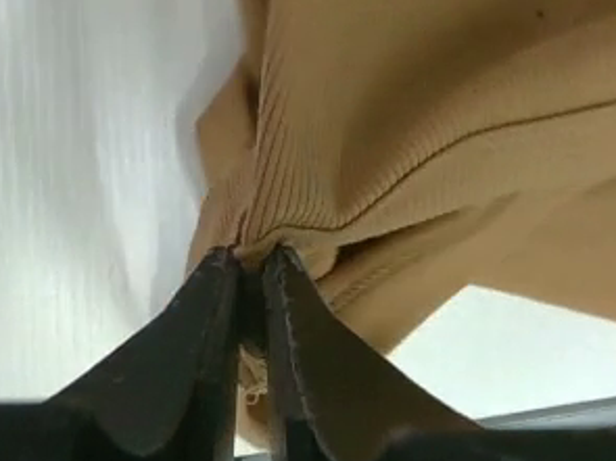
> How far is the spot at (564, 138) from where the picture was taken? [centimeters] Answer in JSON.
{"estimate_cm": 20.3}
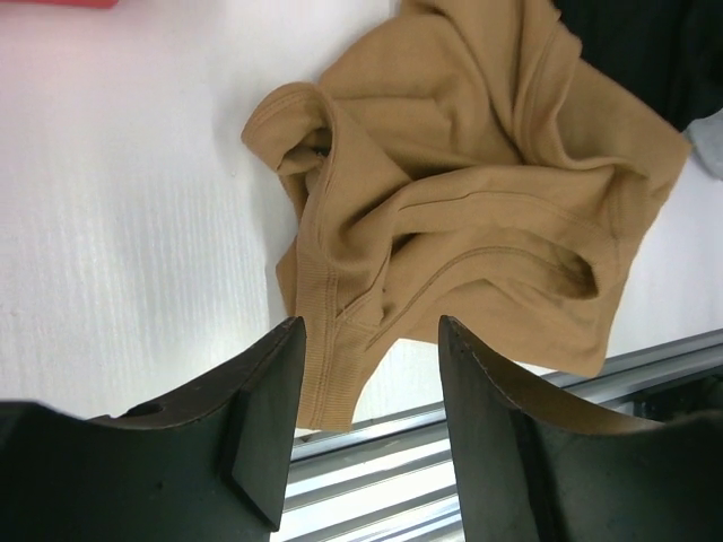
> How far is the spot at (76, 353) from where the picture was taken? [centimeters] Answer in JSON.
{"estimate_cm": 23.0}
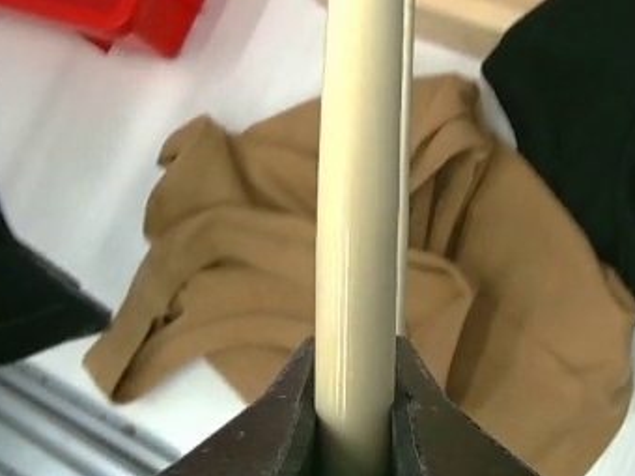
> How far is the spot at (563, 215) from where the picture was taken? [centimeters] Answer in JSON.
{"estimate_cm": 40.3}
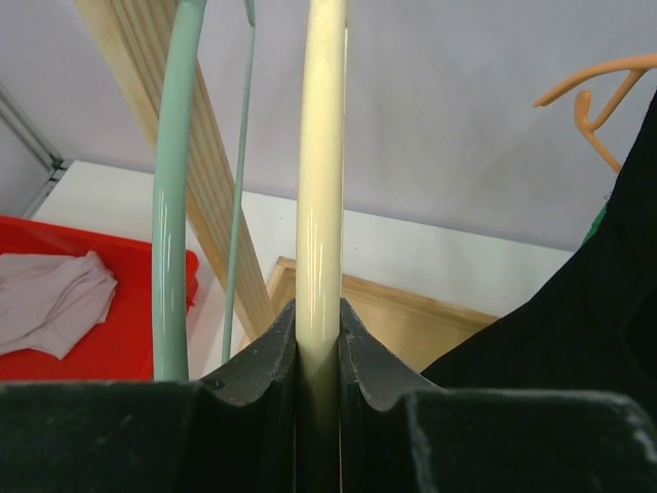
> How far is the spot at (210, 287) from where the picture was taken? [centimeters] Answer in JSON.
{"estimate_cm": 64.6}
